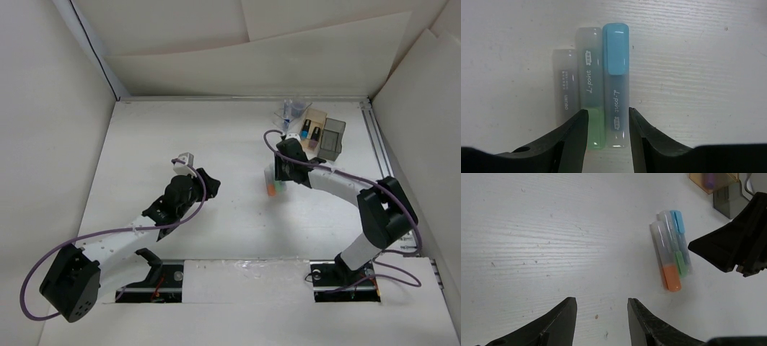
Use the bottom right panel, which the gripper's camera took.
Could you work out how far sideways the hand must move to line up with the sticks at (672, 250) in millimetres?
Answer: right: 109
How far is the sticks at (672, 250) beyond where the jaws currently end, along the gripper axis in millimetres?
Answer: 174
